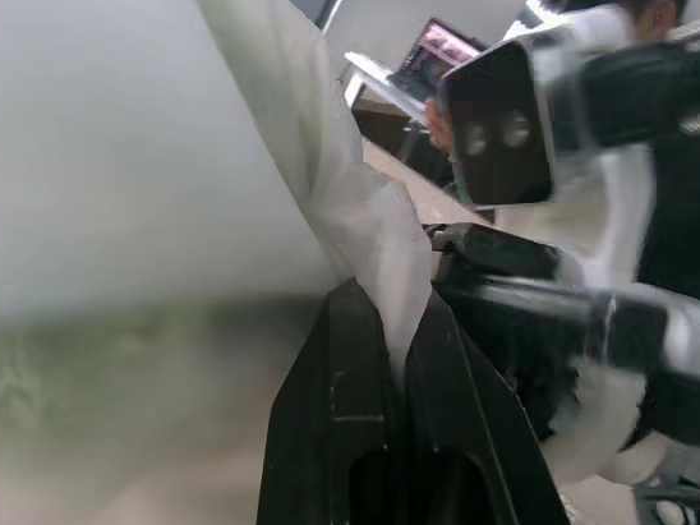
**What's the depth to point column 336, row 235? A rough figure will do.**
The depth is 9 centimetres.

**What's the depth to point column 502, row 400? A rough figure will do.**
The depth is 6 centimetres.

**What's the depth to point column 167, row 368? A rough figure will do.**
The depth is 8 centimetres.

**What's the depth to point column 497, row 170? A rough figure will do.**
The depth is 13 centimetres.

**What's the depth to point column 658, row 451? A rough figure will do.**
The depth is 13 centimetres.

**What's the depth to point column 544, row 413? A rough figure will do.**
The depth is 11 centimetres.

